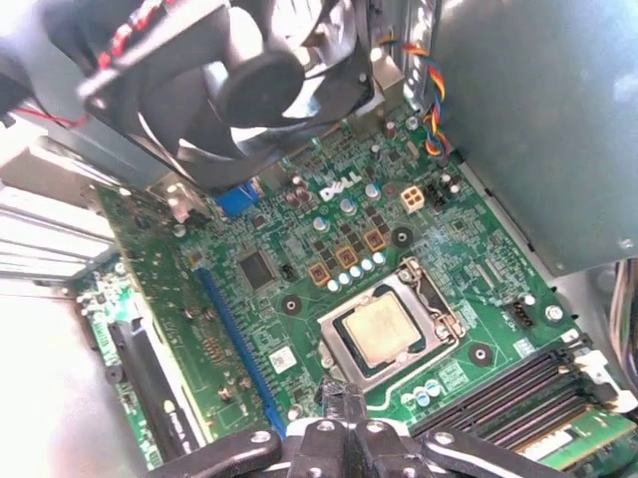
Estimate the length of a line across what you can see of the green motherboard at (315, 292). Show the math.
Real size ≈ 19.1 cm
Edges: (159, 334), (513, 240)
Size in the image = √((513 - 159)² + (334 - 240)²) = 366 px
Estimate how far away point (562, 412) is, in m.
0.194
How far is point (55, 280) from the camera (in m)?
0.251
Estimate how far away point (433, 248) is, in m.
0.229
